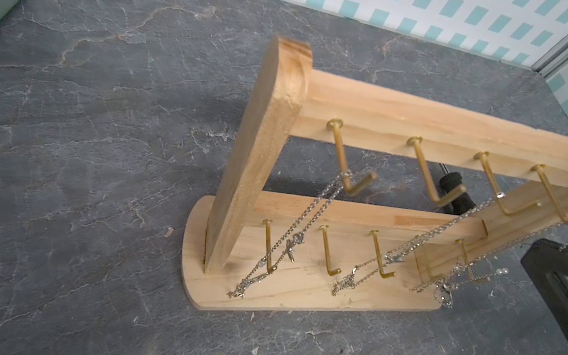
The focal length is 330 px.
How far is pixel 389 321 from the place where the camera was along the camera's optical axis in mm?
290

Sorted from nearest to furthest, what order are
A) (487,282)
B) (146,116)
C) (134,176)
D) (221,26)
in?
(134,176) → (146,116) → (487,282) → (221,26)

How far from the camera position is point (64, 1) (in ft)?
1.106

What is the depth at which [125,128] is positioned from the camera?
0.292 m

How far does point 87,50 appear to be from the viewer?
0.318 meters

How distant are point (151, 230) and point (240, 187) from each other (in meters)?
0.140

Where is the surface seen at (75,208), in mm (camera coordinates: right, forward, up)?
(-159, 245, -22)

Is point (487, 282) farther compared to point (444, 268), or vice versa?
point (487, 282)

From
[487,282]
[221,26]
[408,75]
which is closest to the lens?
[487,282]

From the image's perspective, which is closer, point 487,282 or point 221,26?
point 487,282

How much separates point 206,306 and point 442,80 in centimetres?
49.4

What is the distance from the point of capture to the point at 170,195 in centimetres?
27.7

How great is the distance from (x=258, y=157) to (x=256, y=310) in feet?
0.521

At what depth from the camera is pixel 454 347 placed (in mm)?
301

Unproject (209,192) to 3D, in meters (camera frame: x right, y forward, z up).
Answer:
(-0.067, 0.292, -0.013)

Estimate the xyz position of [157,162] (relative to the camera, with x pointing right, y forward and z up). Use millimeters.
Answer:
(-112, 288, 12)

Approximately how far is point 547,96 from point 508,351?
0.535 metres

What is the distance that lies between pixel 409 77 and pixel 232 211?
43.2 cm

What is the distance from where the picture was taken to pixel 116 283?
22.9 centimetres

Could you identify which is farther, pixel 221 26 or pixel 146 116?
pixel 221 26

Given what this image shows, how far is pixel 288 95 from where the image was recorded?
11.5 centimetres

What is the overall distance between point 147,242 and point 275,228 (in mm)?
108

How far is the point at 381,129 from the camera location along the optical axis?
0.480ft
